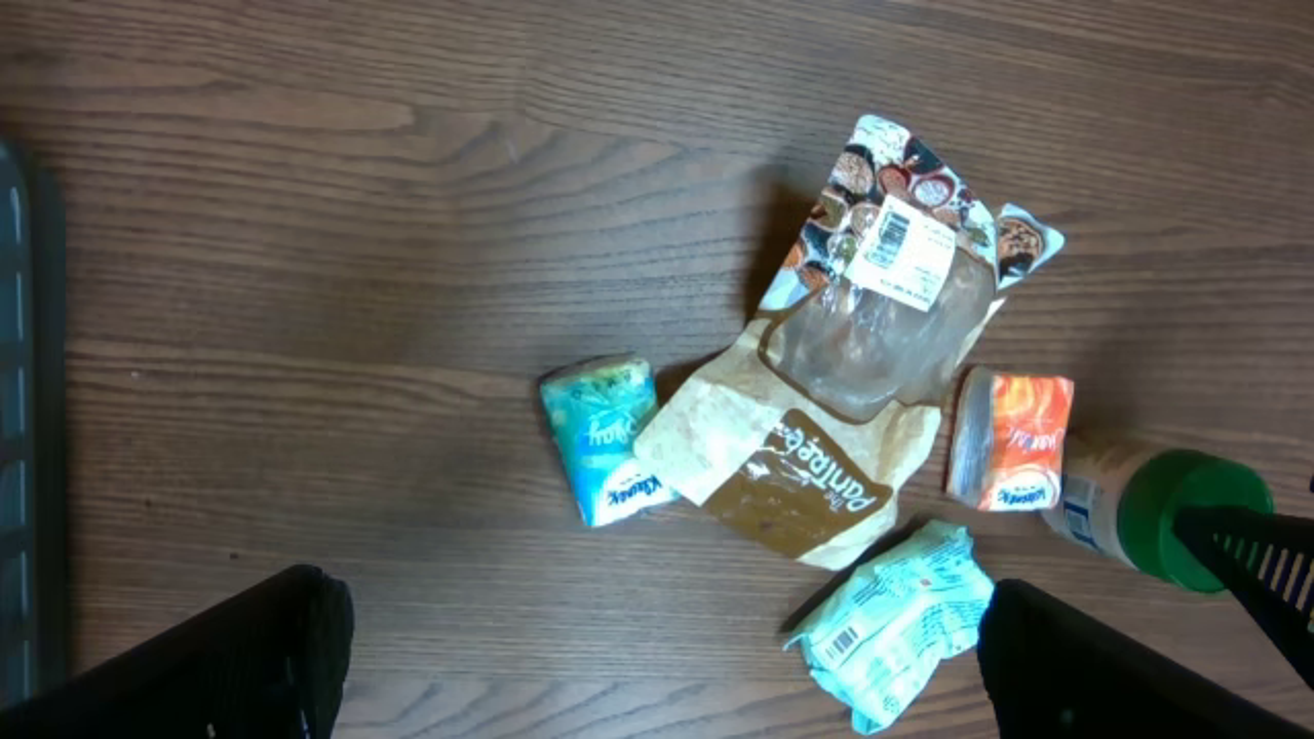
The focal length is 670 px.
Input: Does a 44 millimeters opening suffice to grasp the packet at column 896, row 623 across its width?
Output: No
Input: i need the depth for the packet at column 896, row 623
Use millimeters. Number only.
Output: 361
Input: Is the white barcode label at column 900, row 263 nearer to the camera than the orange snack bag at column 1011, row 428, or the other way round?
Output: white barcode label
